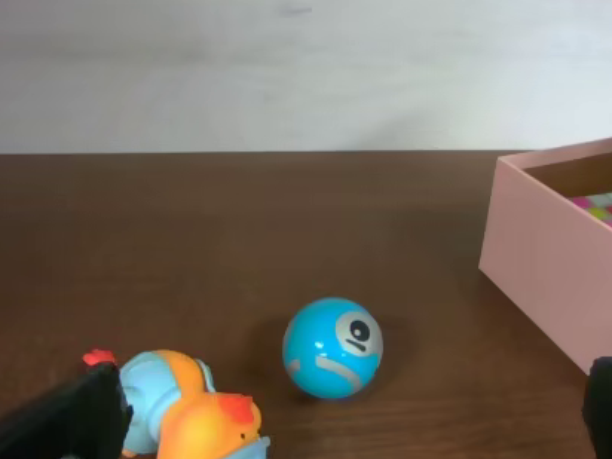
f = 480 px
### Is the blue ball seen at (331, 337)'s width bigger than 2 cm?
yes

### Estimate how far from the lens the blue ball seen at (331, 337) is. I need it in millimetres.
260

